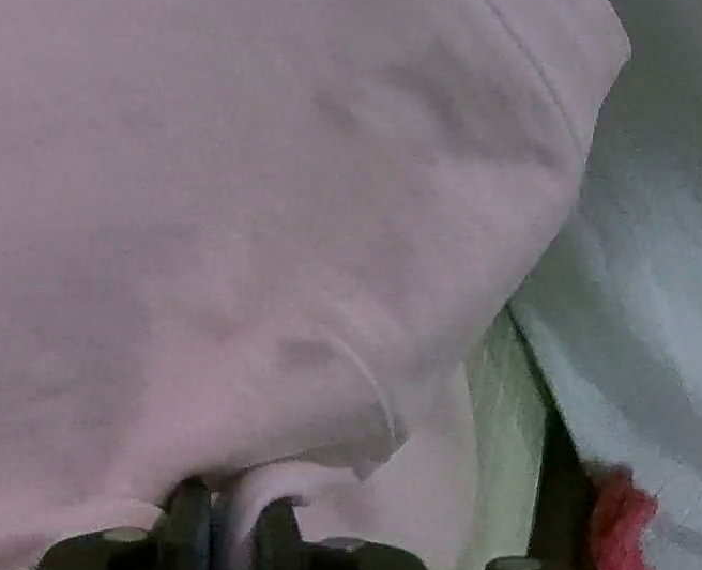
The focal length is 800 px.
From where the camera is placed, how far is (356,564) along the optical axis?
0.315ft

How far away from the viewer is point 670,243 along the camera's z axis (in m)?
0.464

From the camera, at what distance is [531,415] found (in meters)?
0.596

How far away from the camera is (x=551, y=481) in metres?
0.603

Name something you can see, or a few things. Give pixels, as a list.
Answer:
- pale pink garment [42, 139]
